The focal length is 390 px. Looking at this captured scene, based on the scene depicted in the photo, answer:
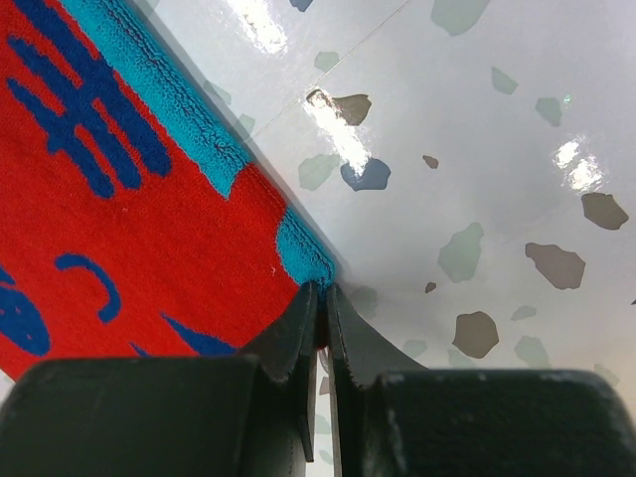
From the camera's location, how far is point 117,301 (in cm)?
18.1

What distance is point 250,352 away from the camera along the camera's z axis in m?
0.083

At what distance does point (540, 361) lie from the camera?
5.44 inches

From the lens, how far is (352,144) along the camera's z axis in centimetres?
12.1

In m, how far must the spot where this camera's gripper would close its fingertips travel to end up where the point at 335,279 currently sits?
0.007

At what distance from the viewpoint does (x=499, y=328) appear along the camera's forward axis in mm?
137

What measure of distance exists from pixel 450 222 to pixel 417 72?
0.151ft

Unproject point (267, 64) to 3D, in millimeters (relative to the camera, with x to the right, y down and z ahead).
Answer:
(-17, -54, 117)

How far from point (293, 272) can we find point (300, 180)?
35 millimetres

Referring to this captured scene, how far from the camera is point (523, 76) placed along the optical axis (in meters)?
0.099

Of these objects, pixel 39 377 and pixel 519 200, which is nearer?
pixel 39 377

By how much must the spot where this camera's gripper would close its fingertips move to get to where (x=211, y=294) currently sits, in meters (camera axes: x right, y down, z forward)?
(-0.046, 0.003, 0.012)

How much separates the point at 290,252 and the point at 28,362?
19.7 cm

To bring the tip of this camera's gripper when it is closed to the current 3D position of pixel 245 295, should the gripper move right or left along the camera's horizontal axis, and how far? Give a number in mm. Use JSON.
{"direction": "left", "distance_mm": 31}

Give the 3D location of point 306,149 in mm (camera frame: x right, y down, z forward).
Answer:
(-6, -31, 126)

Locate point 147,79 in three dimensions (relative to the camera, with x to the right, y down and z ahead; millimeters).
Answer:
(-58, -53, 125)

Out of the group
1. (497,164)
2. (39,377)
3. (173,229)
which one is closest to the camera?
(39,377)

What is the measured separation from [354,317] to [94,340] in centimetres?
16.4

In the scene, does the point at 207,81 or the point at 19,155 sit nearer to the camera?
the point at 207,81

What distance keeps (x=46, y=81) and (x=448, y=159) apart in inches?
5.48

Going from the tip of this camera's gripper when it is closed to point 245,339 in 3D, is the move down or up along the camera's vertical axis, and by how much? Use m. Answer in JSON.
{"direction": "down", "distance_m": 0.023}

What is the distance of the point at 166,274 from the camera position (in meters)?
0.163

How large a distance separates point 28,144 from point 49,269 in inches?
2.50

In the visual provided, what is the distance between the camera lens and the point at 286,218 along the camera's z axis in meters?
0.137

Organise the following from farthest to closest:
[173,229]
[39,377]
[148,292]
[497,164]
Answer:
[148,292], [173,229], [497,164], [39,377]

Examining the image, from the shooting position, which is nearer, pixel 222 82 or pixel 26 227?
pixel 222 82

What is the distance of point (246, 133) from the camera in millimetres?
130
